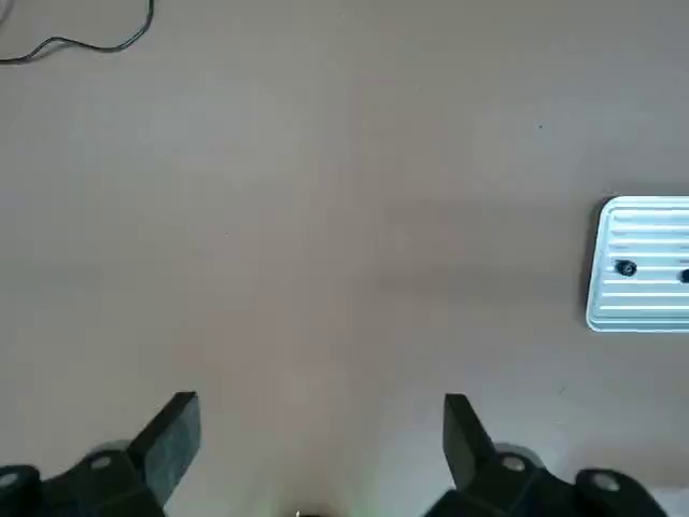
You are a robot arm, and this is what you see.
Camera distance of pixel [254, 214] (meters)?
Pixel [254, 214] sits about 0.577 m away.

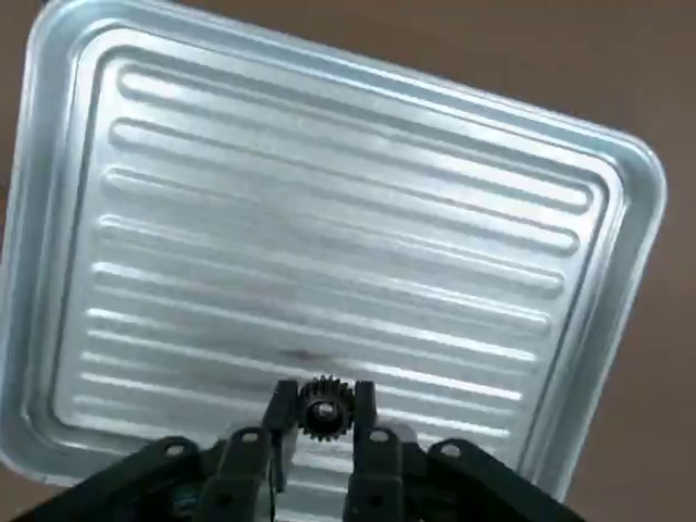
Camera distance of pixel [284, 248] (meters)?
Pixel [284, 248] sits about 0.179 m away.

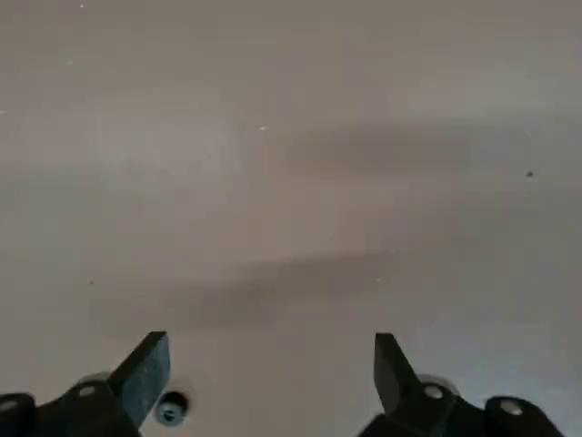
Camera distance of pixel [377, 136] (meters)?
Pixel [377, 136] sits about 0.221 m away.

